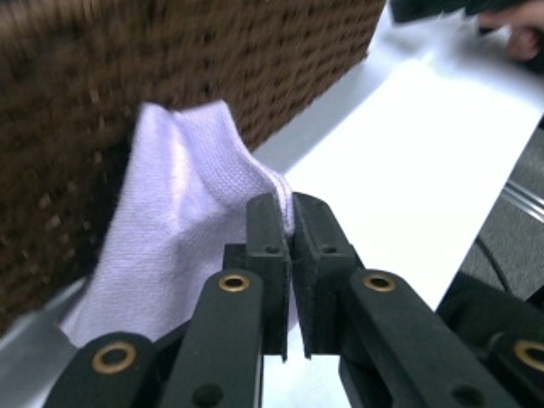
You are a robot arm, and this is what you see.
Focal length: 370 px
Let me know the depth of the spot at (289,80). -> ~22.0 cm
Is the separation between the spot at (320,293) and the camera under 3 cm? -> Nope
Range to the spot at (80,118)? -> ~11.2 cm
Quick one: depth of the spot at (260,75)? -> ~18.9 cm
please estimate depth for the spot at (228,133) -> ~9.9 cm
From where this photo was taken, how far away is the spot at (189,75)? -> ~14.2 cm
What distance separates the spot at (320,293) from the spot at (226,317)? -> ~2.6 cm
